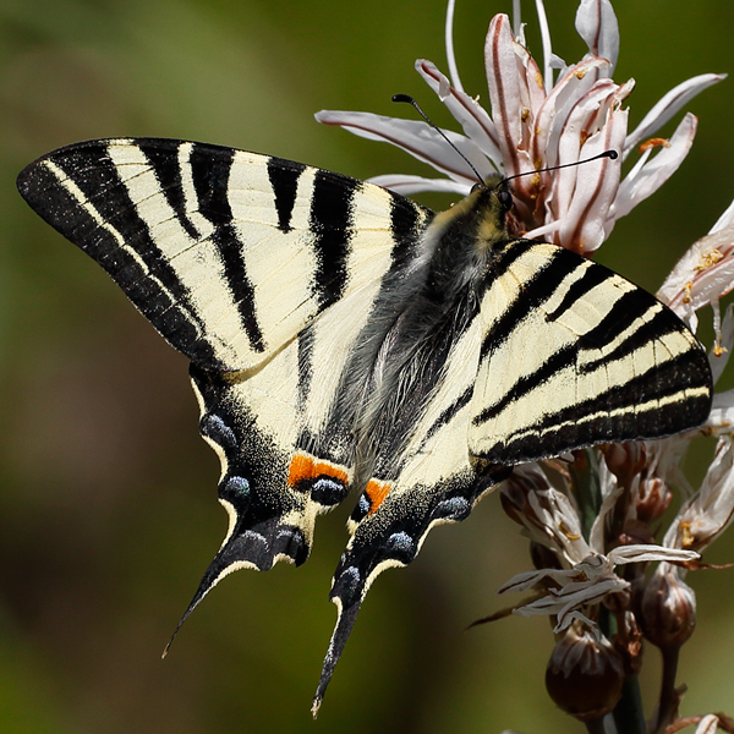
How far is the swallowtail butterfly seen at (x=366, y=344) from where the picture was taken in inches? No need to be exact. 5
Compute the depth of the spot at pixel (x=372, y=514) in camera coordinates. Measure in inches. No need to be exact. 5
From the camera, how far is the pink-tinged petal seen at (x=415, y=141) in inches? No need to be exact. 5
For this image, determine the depth of the spot at pixel (x=361, y=195). Measure in inches. No need to be exact. 5
Work out how far the swallowtail butterfly seen at (x=366, y=344) is from the spot at pixel (x=609, y=355). Measure in inches. No need to be exact. 1
Let me know the depth of the spot at pixel (x=609, y=355). Measure in inches. No need to be exact. 4
Would you say the spot at pixel (x=256, y=204) lies more than 9 inches from where the camera is? Answer yes or no. no
How much distance lies between the spot at pixel (x=372, y=514) and the spot at pixel (x=361, y=195), point to point in inches? No need to be exact. 1
